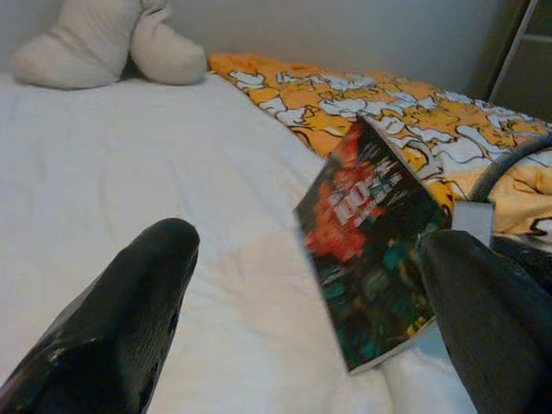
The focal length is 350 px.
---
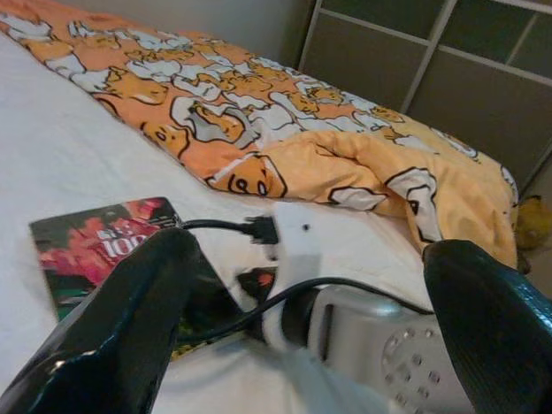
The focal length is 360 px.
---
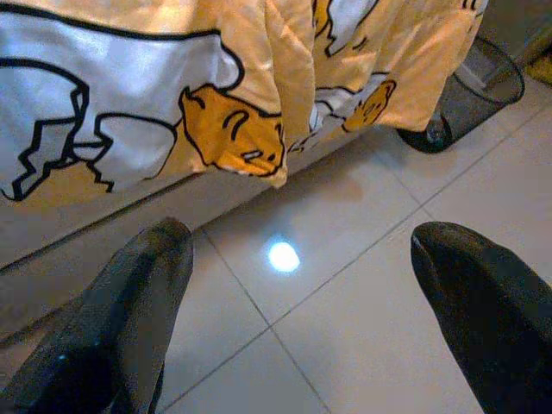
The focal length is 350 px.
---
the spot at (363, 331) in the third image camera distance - 74.0 cm
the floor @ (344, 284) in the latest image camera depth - 77.3 cm
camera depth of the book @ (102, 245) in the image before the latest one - 33.3 cm
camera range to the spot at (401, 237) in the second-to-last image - 52.6 cm
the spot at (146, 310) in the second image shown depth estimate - 6.8 cm
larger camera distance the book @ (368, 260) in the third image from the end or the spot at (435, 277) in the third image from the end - The book @ (368, 260) in the third image from the end
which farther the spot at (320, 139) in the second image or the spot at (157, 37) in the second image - The spot at (157, 37) in the second image
